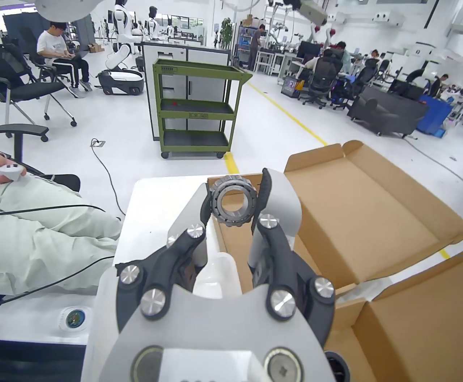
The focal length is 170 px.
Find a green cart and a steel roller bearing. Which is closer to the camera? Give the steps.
Green cart: at (174, 141), depth: about 157.2 cm
Steel roller bearing: at (229, 183), depth: about 11.6 cm
Comparison: 11.6 < 157.2
Closer to the camera: steel roller bearing
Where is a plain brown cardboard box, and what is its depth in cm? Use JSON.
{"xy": [370, 222], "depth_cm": 35.2}
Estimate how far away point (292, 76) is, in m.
3.576
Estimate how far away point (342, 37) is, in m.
4.889
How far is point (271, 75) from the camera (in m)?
4.958
